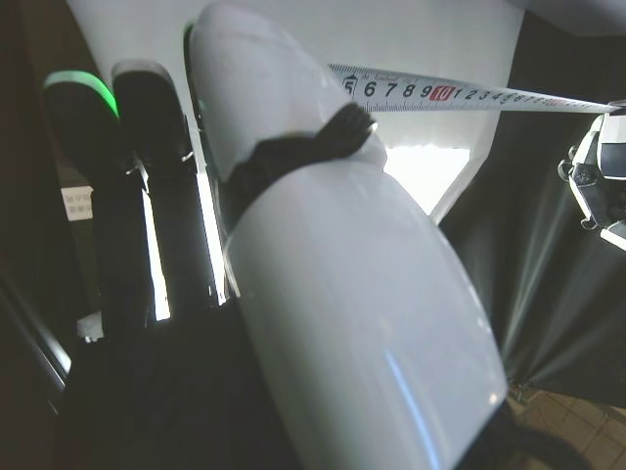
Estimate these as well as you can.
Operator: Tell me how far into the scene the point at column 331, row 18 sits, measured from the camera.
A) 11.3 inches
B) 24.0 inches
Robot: A)
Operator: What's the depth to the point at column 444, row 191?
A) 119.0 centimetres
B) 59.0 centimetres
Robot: B)
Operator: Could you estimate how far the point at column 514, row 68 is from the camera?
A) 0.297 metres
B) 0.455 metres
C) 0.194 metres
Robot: B)
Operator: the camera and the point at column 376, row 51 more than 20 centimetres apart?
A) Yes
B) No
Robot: A)
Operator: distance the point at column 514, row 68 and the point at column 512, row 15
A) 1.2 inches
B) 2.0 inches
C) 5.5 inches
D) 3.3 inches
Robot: D)
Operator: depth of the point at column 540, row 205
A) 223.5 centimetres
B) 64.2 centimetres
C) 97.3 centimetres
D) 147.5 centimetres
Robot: B)
